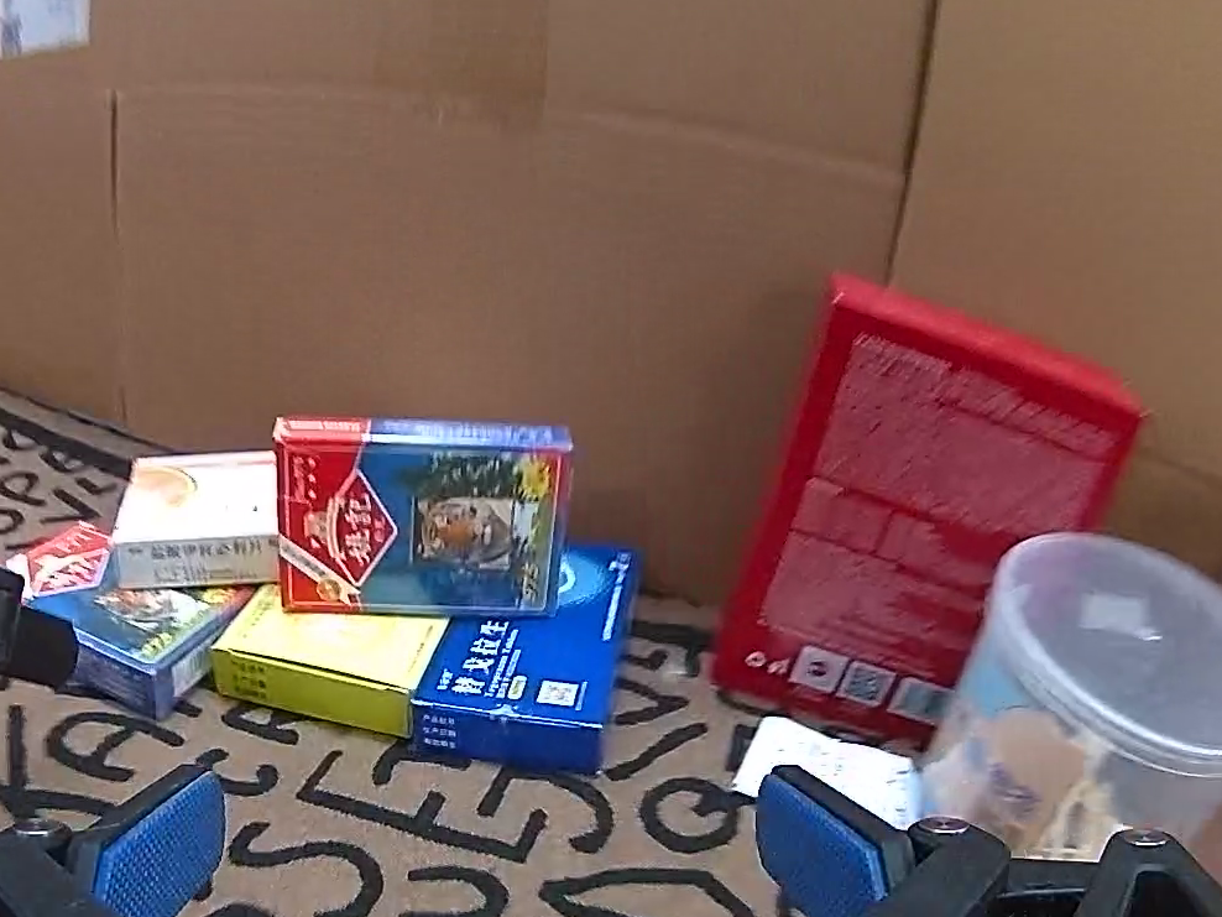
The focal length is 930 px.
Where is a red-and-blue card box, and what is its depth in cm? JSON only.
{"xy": [418, 515], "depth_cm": 28.7}
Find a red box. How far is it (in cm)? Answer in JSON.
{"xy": [917, 496], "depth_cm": 25.3}
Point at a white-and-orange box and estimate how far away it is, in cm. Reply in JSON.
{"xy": [197, 519], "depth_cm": 30.7}
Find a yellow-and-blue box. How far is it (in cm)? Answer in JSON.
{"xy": [447, 676], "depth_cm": 27.8}
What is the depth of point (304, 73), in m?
0.33
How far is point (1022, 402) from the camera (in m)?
0.23
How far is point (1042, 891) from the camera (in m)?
0.08
